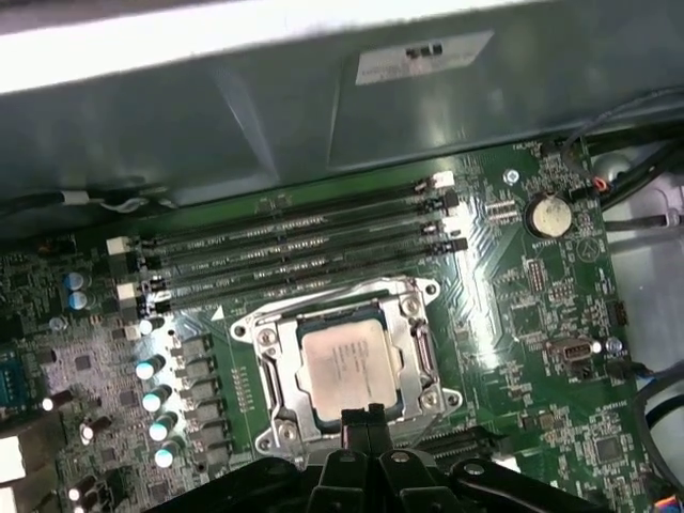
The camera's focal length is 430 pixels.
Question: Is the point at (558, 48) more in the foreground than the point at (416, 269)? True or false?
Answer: True

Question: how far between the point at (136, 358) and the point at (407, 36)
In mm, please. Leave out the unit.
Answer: 183

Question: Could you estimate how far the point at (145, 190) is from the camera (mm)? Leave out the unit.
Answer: 175

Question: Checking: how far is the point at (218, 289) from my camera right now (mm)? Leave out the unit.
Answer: 201

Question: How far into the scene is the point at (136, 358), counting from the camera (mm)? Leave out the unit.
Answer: 199

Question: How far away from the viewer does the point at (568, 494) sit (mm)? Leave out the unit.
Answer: 95

